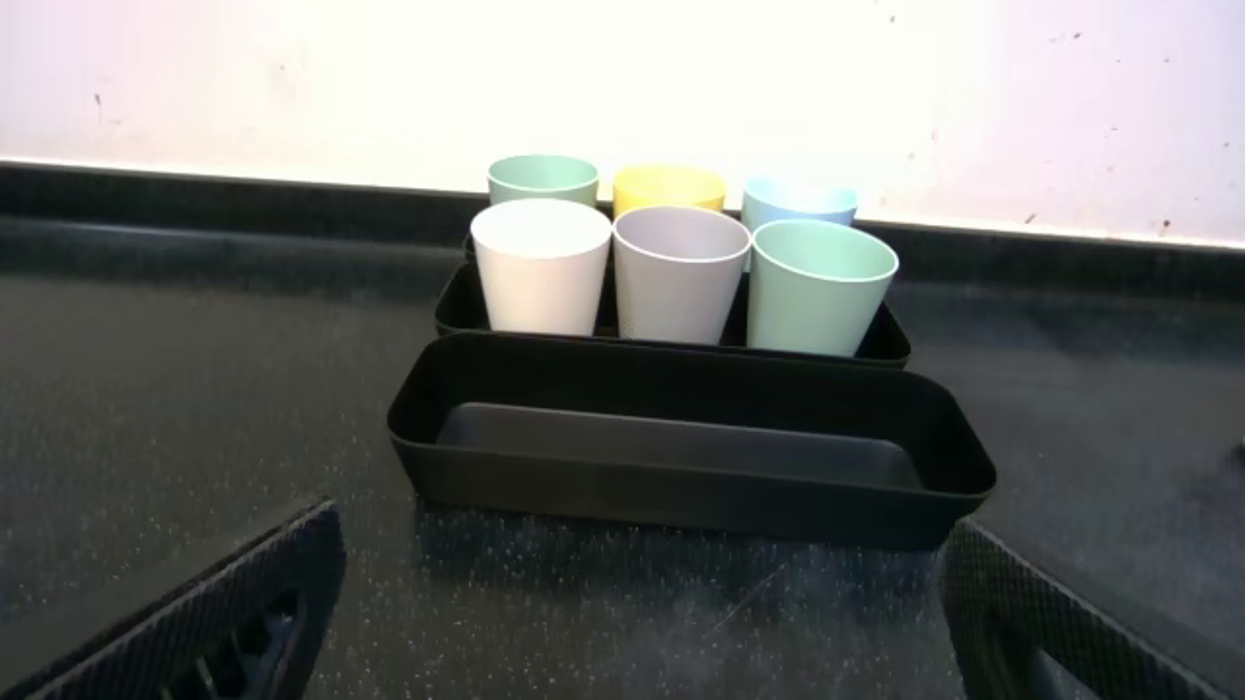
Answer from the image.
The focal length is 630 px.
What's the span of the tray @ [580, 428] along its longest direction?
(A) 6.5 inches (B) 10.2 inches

(B) 10.2 inches

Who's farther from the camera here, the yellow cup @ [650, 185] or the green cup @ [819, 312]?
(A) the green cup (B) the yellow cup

(B) the yellow cup

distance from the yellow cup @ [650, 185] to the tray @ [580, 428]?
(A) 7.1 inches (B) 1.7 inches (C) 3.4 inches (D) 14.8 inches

(A) 7.1 inches

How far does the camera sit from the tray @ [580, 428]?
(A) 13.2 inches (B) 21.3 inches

(A) 13.2 inches

